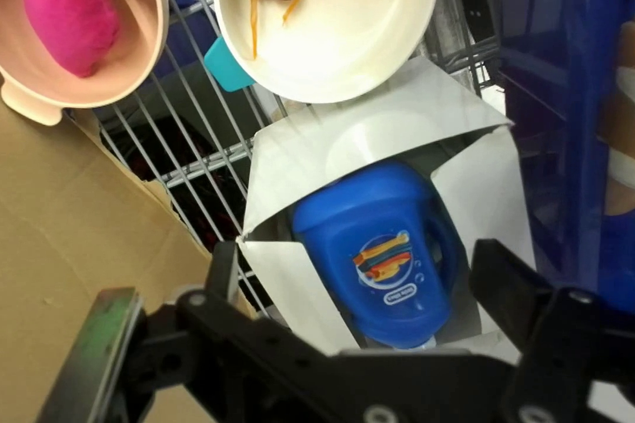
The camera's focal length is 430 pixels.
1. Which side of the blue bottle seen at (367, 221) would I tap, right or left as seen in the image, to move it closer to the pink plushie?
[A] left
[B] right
B
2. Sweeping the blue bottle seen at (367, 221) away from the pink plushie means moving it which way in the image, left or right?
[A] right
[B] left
A
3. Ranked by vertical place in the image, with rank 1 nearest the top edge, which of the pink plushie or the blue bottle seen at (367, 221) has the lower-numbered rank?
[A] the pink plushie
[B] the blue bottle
A
